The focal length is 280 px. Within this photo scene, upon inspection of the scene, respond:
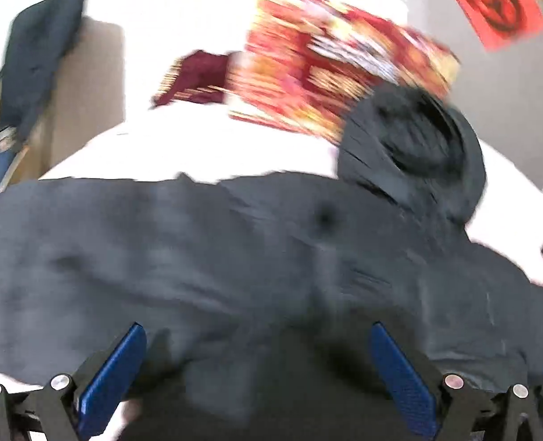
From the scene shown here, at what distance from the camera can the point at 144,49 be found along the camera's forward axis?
0.586 m

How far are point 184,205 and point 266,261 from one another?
0.070 m

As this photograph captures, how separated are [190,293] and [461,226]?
1.113 feet

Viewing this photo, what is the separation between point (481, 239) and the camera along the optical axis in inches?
14.55

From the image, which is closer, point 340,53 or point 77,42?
point 340,53

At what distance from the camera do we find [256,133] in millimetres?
442

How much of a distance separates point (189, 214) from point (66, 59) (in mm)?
900

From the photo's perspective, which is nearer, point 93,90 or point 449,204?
point 449,204

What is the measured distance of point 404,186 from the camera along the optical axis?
301 millimetres

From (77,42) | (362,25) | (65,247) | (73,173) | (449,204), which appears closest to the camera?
(65,247)

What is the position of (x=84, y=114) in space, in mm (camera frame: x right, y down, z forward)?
(-602, -365, 703)

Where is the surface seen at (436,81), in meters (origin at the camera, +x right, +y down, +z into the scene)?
(0.309, -0.267, 0.402)

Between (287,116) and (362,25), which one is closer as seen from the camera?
(362,25)

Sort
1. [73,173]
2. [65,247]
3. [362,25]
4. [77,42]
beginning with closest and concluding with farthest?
[65,247]
[73,173]
[362,25]
[77,42]

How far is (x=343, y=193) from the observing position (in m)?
0.257

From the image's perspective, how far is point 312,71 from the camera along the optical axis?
42.8 cm

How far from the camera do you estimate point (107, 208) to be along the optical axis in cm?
16.3

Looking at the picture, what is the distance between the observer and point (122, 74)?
0.629 metres

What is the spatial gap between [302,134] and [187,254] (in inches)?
15.81

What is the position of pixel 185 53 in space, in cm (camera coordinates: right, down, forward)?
(-21.1, -43.6, 58.9)

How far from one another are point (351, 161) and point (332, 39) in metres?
0.241

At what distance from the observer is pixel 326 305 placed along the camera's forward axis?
16.4 cm

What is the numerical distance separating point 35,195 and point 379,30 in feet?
1.710
